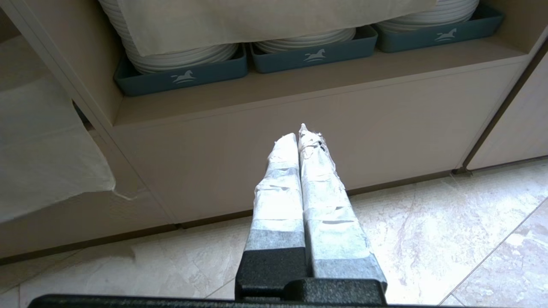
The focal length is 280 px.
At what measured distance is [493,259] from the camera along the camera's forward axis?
0.653 m

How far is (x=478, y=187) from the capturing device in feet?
2.566

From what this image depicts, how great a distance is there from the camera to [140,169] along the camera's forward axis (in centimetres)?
57.0

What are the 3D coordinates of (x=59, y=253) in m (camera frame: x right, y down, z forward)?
(-0.605, 0.273, 0.772)

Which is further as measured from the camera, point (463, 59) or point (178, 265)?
point (178, 265)

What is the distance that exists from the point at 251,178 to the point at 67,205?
1.368ft

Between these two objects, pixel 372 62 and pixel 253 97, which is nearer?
pixel 253 97

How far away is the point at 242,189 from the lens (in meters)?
0.675

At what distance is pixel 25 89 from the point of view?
462 mm

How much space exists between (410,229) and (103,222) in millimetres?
786

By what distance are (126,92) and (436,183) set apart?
0.834 metres

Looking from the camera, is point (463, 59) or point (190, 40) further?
point (463, 59)

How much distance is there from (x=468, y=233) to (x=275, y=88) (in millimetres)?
618

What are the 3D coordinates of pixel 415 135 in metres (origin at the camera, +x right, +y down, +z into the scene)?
(0.332, -0.049, 0.645)

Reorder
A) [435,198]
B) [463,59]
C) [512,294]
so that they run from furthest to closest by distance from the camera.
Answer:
[435,198] → [512,294] → [463,59]

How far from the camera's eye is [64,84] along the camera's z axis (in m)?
0.420

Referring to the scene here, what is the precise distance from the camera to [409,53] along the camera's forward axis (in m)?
0.564

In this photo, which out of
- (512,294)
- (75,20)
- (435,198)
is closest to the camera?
(75,20)

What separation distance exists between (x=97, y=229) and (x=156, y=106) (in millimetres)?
417

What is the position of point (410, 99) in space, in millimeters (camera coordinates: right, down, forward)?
(280, -118, 563)

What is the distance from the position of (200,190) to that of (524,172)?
925 millimetres

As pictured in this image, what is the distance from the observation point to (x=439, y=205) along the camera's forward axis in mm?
755

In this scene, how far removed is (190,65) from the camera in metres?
0.525
